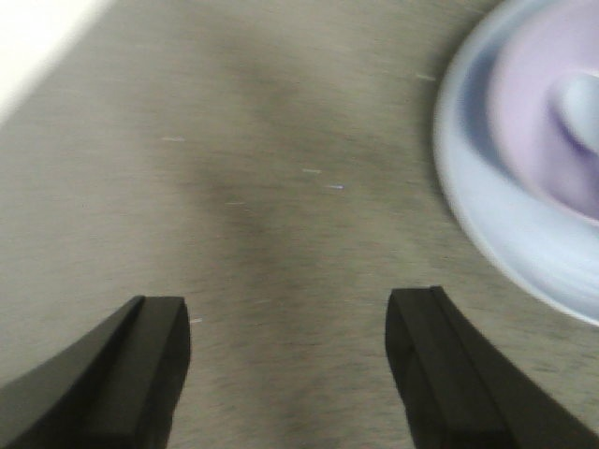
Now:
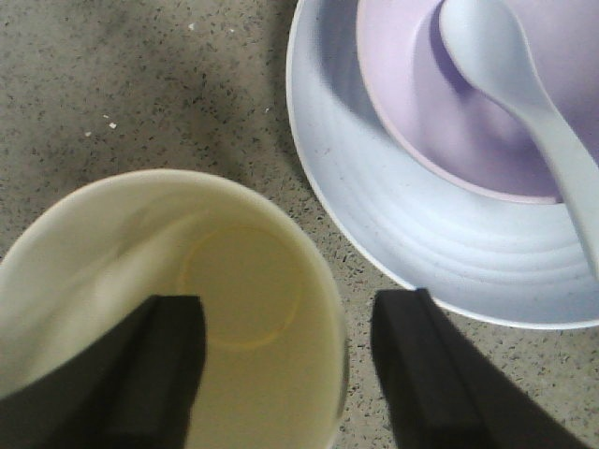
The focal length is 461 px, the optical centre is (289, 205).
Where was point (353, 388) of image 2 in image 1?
hidden
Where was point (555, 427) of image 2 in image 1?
on the gripper
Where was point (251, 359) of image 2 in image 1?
hidden
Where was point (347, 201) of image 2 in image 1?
[485, 229]
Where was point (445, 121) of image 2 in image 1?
[570, 173]
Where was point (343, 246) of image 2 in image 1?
[479, 266]
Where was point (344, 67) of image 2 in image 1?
[486, 131]
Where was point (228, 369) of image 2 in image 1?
hidden
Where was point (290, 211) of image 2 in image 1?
[437, 237]
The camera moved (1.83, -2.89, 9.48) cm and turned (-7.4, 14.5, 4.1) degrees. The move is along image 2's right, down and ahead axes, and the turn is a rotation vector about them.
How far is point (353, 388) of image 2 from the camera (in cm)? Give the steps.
In image 1: hidden, so can't triangulate
Estimated depth ≈ 23.7 cm
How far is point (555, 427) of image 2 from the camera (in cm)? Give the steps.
In image 1: it moves with the camera, so can't triangulate
Estimated depth ≈ 7.0 cm
